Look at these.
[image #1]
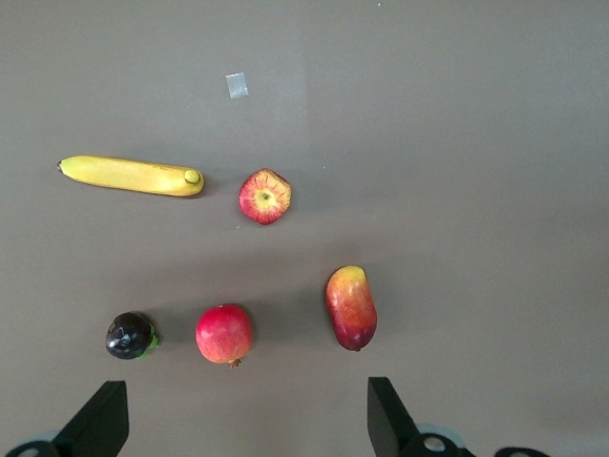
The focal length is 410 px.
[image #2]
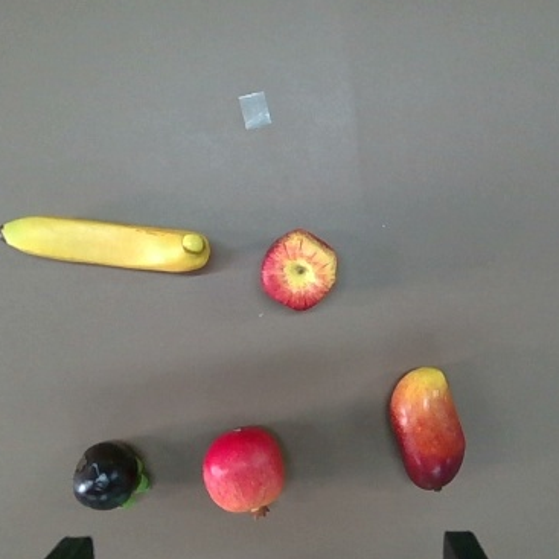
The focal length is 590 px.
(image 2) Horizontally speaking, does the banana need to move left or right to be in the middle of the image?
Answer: Right
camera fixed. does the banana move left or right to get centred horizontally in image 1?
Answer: Right
